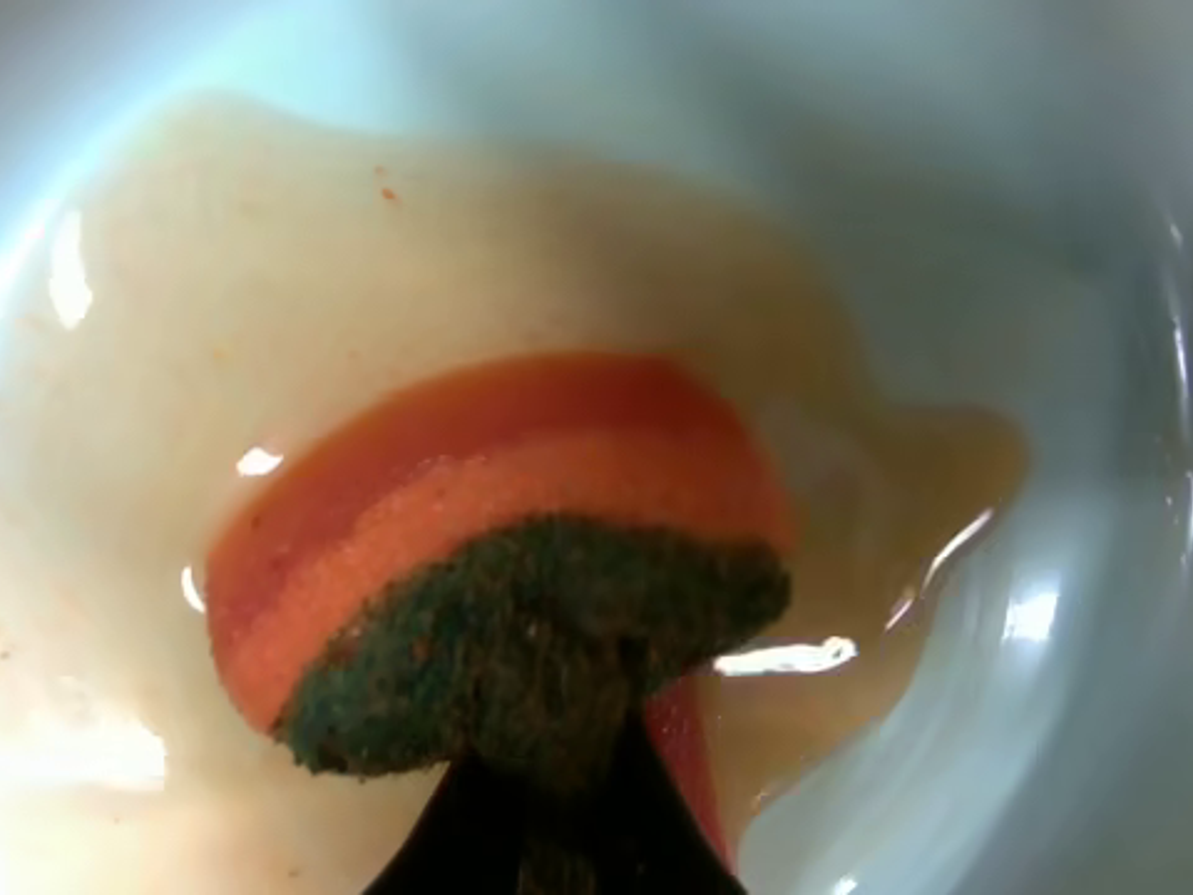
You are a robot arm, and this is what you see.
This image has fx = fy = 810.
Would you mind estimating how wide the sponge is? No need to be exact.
My estimate is 4 centimetres.

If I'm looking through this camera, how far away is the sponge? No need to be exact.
The camera is 9 centimetres from the sponge.

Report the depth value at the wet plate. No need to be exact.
Maybe 7 centimetres.

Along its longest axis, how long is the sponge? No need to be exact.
I'd guess 6 centimetres.

